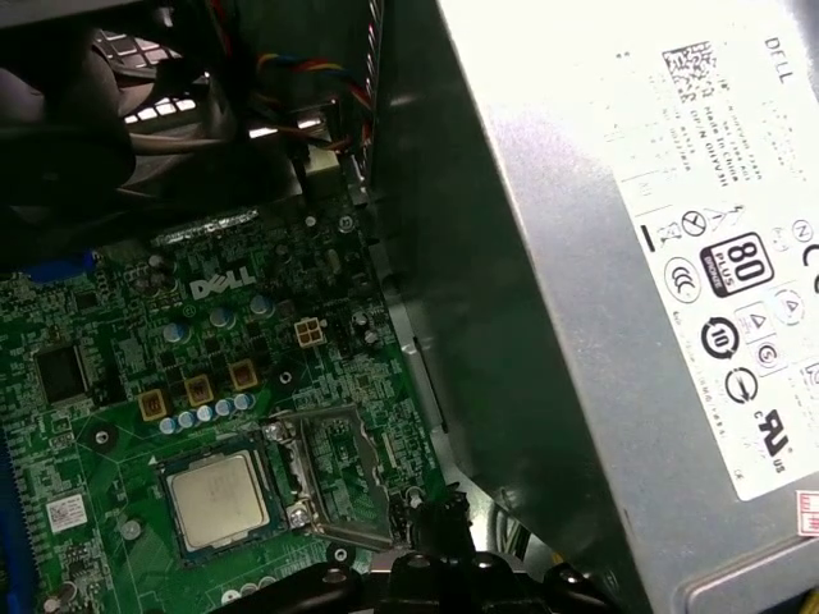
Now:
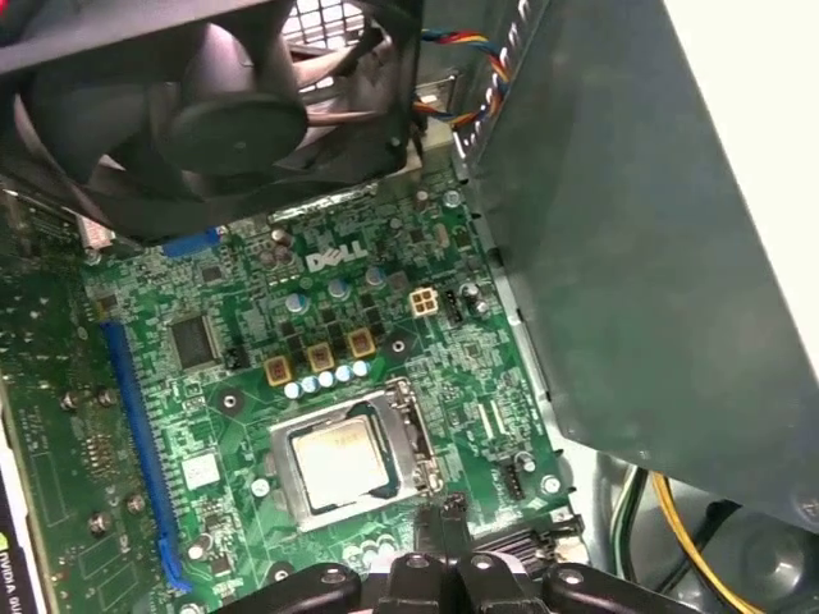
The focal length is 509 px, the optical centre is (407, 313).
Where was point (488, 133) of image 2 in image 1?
[370, 159]
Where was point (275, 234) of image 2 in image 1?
[152, 260]
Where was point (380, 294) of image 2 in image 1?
[268, 323]
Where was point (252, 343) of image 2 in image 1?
[128, 374]
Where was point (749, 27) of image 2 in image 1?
[540, 75]
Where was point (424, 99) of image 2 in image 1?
[302, 123]
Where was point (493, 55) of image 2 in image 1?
[351, 83]
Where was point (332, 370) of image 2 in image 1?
[211, 403]
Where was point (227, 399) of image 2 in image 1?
[99, 435]
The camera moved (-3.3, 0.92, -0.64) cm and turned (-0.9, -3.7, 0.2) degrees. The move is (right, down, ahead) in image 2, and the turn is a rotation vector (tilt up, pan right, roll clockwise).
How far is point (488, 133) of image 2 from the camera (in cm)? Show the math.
In image 1: (370, 159)
Lens distortion: small
Without the rotation = (370, 159) rotated by (0.9, 3.7, -0.2) degrees = (402, 151)
Shift in x = 402 - 488 = -86 px
Pixels from centre = 402 - 407 = -5 px
Depth = (focal length * move right - pixels from centre * move ahead) / shift = (509 * (-3.3) - (-5) * (-0.64)) / (-86) = (-1679.7 - 3.2) / (-86) = -1682.9 / (-86) = 19.6 cm
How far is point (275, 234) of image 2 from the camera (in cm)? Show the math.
In image 1: (152, 260)
Lens distortion: small
Without the rotation = (152, 260) rotated by (0.9, 3.7, -0.2) degrees = (191, 254)
Shift in x = 191 - 275 = -84 px
Pixels from centre = 191 - 407 = -216 px
Depth = (focal length * move right - pixels from centre * move ahead) / shift = (509 * (-3.3) - (-216) * (-0.64)) / (-84) = (-1679.7 - 138.24) / (-84) = -1817.94 / (-84) = 21.6 cm
